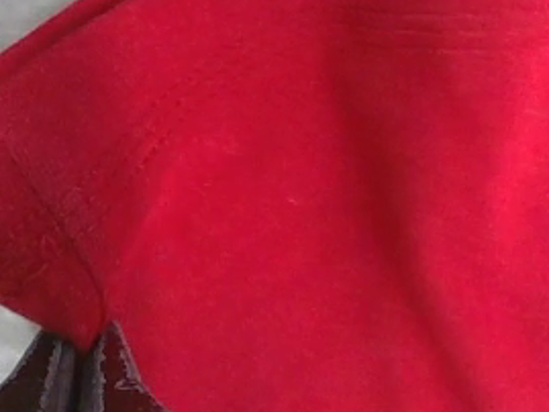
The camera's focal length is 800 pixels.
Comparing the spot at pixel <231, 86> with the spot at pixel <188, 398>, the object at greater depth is the spot at pixel <188, 398>.
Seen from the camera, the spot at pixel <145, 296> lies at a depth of 173 mm.
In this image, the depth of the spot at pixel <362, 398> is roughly 202 mm.
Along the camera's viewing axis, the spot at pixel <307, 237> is 181 mm out.
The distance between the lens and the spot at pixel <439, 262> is 188 mm.
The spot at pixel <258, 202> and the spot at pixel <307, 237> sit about 15 mm from each other.
